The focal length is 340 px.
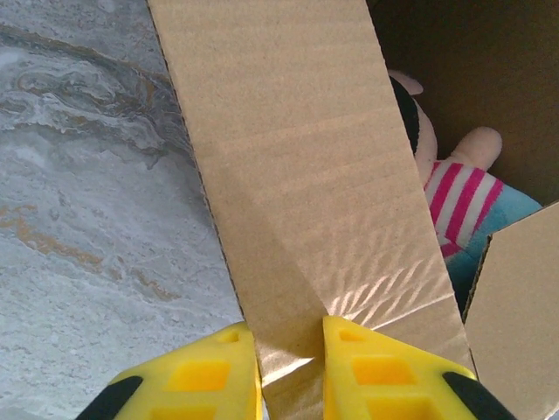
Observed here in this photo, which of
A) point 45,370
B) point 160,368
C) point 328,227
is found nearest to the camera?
point 160,368

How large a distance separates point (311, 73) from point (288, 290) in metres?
0.06

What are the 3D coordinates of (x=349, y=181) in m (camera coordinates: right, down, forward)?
(0.018, -0.008, 0.095)

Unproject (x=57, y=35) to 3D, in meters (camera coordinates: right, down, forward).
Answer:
(-0.147, -0.114, 0.220)

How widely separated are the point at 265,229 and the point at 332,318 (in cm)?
2.9

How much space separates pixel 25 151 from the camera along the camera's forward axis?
0.21 metres

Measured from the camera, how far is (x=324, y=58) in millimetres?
95

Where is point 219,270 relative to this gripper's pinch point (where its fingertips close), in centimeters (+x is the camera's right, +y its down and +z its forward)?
(-4.7, 0.8, 15.0)

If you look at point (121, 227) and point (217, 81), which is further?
point (121, 227)

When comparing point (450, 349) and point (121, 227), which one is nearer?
point (450, 349)

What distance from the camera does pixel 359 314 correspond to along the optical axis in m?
0.09

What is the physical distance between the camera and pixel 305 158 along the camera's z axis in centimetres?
8.9

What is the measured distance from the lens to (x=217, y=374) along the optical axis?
7.0 cm

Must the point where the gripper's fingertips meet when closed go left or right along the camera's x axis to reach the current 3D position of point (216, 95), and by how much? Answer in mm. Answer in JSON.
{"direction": "left", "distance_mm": 17}

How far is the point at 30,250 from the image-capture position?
20.2cm

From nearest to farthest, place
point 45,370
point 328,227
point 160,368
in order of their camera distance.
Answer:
point 160,368 < point 328,227 < point 45,370

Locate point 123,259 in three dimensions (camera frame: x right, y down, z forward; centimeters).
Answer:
(-10.4, 3.2, 22.1)

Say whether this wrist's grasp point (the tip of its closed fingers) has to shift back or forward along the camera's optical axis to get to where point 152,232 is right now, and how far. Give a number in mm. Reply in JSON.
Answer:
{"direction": "forward", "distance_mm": 136}

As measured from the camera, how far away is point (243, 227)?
0.08 meters

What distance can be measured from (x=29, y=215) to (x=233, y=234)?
18.8 cm

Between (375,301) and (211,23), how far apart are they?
8.2 cm

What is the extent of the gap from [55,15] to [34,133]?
0.264 ft

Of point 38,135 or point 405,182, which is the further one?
point 38,135

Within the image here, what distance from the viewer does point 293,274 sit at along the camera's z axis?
85 millimetres

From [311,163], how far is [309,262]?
26 millimetres

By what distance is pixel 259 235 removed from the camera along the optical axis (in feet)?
0.27

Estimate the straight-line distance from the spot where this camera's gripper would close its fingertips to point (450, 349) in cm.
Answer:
4.9
